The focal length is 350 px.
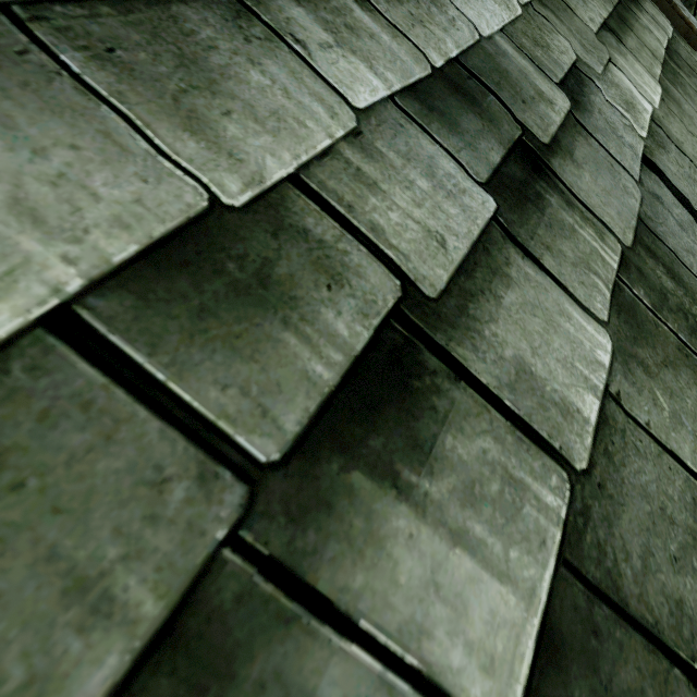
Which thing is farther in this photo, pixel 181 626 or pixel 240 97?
pixel 240 97

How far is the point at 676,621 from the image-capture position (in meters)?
1.09

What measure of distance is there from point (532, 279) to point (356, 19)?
1.34 m

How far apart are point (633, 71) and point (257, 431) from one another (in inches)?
179

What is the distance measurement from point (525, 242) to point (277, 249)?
109cm

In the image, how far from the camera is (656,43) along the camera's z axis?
3973 millimetres

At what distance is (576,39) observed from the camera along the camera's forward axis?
9.04 feet

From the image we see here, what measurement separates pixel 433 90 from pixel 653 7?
239 inches

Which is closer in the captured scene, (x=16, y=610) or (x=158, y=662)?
(x=16, y=610)

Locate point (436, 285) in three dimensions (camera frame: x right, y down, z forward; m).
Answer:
(0.29, -0.21, 1.16)

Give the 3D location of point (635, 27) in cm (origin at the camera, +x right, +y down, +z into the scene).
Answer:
(315, -352, 382)

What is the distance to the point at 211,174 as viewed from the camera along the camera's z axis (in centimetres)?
92

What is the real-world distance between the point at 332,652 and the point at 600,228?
212 centimetres

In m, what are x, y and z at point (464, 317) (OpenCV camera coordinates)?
(0.39, -0.10, 1.16)

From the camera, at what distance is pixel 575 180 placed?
1.88 m

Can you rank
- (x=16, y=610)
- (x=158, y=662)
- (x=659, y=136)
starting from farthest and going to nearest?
(x=659, y=136), (x=158, y=662), (x=16, y=610)

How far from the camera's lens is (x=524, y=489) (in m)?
1.01

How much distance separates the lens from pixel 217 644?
0.62 metres

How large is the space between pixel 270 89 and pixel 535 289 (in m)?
1.19

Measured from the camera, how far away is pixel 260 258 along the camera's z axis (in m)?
0.91

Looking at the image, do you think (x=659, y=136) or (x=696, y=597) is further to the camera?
(x=659, y=136)

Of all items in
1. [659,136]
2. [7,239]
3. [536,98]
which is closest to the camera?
[7,239]

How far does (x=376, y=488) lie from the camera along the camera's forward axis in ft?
2.73
